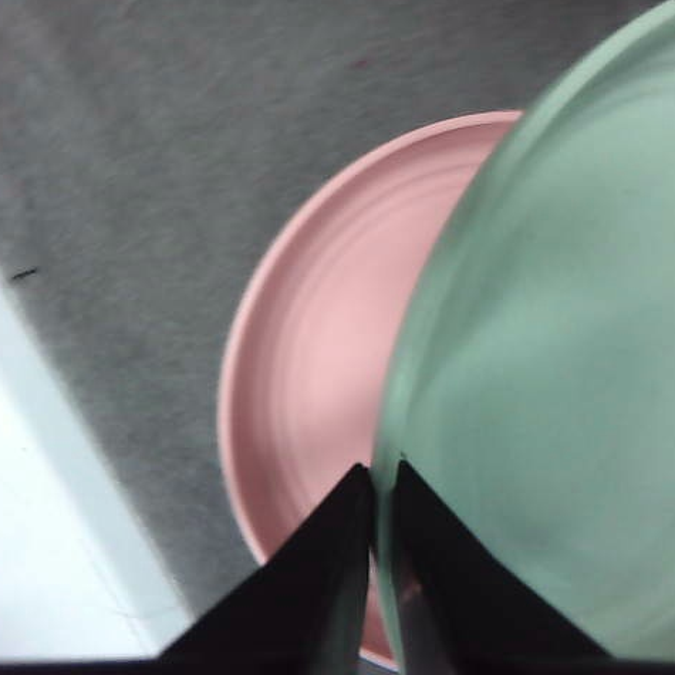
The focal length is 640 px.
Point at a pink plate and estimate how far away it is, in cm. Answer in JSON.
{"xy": [320, 313], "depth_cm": 23.4}
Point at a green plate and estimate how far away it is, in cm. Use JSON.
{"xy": [604, 387], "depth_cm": 14.6}
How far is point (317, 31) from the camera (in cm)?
22.9
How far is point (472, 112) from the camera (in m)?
0.24
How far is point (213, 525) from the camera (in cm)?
23.7
